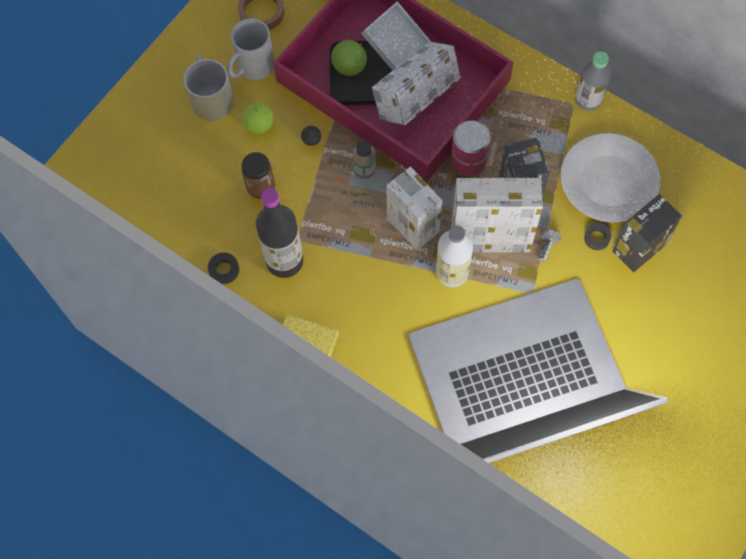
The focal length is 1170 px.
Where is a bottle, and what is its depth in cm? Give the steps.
Pixel: (454, 257)
Edge pixels: (437, 254), (470, 257)
Span in the image = sqrt((470 - 437)^2 + (257 - 254)^2) = 33 px
Actual span ≈ 6.3 cm
Distance = focal length * actual span / span in the image = 1170 * 6.3 / 33 = 223.4 cm
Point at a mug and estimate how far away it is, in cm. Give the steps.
Pixel: (251, 60)
Edge pixels: (249, 78), (255, 19)
Span in the image = sqrt((255 - 249)^2 + (78 - 19)^2) = 59 px
Actual span ≈ 12.6 cm
Distance = focal length * actual span / span in the image = 1170 * 12.6 / 59 = 249.9 cm
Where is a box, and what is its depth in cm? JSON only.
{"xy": [413, 208], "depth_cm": 220.5}
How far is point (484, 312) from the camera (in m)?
2.281
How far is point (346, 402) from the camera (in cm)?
173.0
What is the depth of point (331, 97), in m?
2.390
